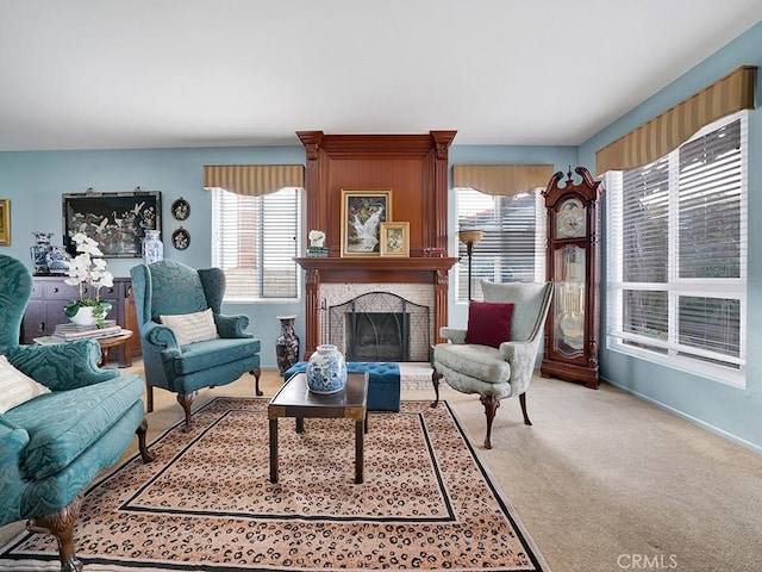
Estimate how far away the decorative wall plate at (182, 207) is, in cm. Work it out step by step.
Endpoints: (180, 197), (180, 221)
Actual size ≈ 29.2 cm
Apparent size = 221 - 197 = 24 px
Focal length ≈ 350 px
Distance from the camera = focal length × actual size / apparent size = 350 × 29.2 / 24 = 425.8 cm
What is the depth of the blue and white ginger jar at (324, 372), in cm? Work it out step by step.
Endpoints: (326, 344), (326, 394)
Actual size ≈ 28.7 cm
Apparent size = 394 - 344 = 50 px
Distance from the camera = focal length × actual size / apparent size = 350 × 28.7 / 50 = 200.9 cm
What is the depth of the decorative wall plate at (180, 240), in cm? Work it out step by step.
Endpoints: (180, 227), (180, 250)
Actual size ≈ 29.4 cm
Apparent size = 250 - 227 = 23 px
Distance from the camera = focal length × actual size / apparent size = 350 × 29.4 / 23 = 447.4 cm
